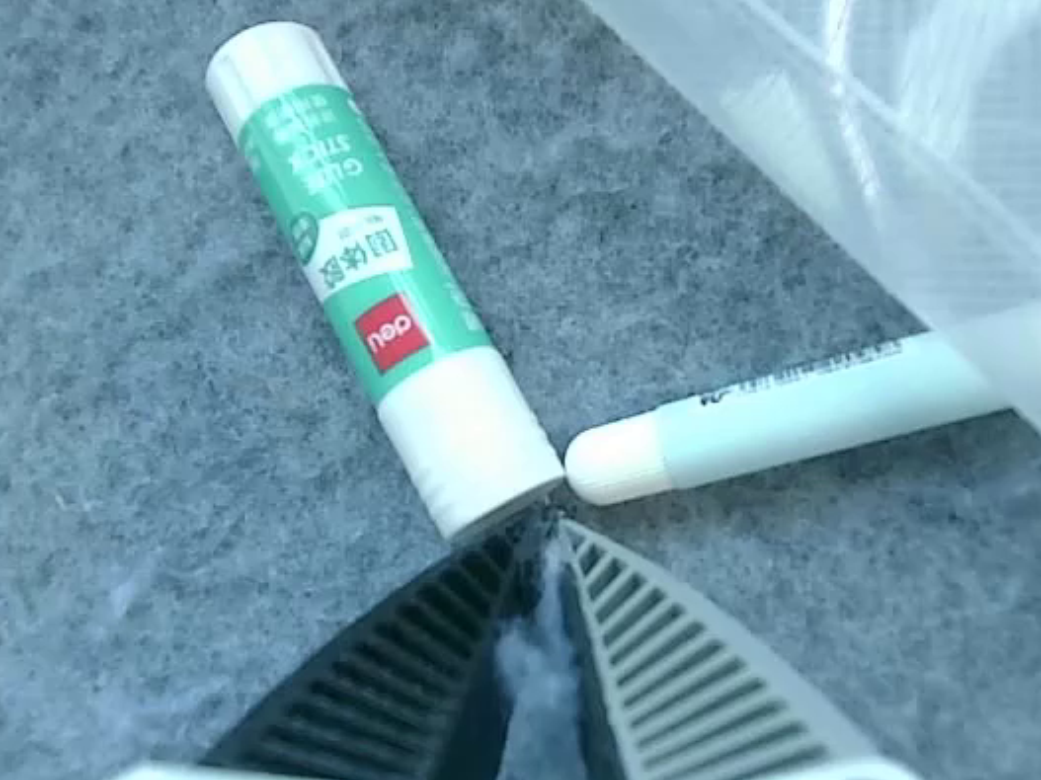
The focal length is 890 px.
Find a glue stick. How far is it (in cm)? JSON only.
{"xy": [461, 423], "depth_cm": 12.2}
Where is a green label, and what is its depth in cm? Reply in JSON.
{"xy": [394, 303], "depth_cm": 12.3}
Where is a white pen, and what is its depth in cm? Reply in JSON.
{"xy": [895, 388], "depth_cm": 11.1}
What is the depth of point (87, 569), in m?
0.158
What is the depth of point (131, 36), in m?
0.161
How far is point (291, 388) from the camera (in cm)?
14.7
